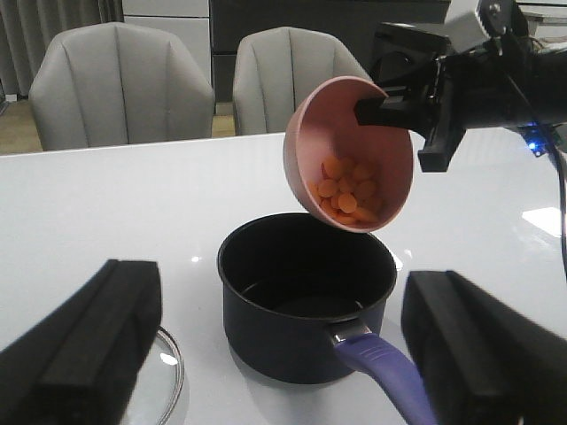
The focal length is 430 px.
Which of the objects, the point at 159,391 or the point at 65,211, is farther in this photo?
the point at 65,211

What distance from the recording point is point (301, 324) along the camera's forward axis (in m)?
0.347

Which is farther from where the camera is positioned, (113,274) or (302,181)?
(302,181)

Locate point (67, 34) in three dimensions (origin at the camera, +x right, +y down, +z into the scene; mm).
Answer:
(-576, -423, 1165)

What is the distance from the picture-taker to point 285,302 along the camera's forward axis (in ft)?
1.582

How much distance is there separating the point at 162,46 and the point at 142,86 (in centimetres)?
12.7

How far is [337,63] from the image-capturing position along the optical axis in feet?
4.528

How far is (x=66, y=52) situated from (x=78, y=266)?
836 millimetres

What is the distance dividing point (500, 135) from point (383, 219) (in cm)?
79.6

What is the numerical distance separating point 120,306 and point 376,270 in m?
0.380

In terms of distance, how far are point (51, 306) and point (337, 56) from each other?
1151 millimetres

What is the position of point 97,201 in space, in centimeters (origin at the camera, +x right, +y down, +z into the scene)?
(-28.2, 1.3, 65.8)

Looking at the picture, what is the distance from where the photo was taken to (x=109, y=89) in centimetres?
121.9

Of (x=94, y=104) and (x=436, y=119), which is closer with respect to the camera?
(x=436, y=119)

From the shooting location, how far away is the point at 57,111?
1.105m

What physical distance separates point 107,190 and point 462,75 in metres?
0.553

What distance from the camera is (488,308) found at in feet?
0.282

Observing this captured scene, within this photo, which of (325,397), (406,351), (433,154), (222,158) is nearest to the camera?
(433,154)

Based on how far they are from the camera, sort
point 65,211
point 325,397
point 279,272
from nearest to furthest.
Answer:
point 325,397 < point 279,272 < point 65,211

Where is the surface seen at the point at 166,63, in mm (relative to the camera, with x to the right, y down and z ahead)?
(-332, -367, 1237)

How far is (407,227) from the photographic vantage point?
0.633 m

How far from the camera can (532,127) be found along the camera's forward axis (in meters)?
0.332

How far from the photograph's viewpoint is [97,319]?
0.088m
